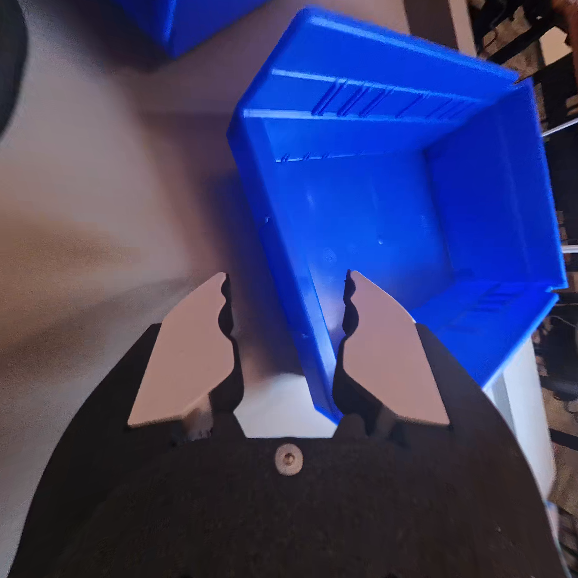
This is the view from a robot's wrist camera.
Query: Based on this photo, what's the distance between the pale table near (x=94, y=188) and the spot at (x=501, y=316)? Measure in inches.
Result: 13.2
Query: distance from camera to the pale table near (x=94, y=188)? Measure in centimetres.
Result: 14.3
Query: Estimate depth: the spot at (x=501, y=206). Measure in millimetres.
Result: 272
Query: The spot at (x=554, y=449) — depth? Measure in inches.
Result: 101.1
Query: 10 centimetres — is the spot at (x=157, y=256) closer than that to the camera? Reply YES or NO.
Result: NO
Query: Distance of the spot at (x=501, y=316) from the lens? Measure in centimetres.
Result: 22.7
